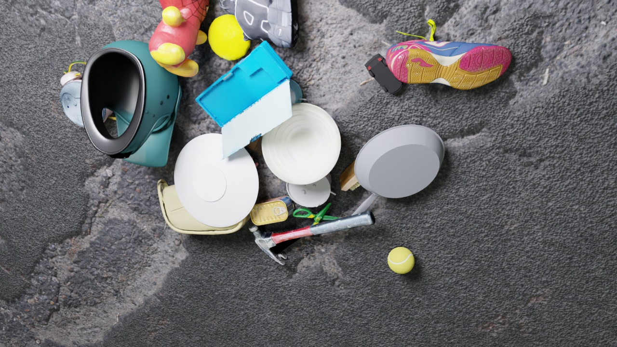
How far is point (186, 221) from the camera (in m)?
1.094
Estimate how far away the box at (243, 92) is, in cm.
95.8
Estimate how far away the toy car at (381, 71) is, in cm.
91.6
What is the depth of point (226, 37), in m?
0.923
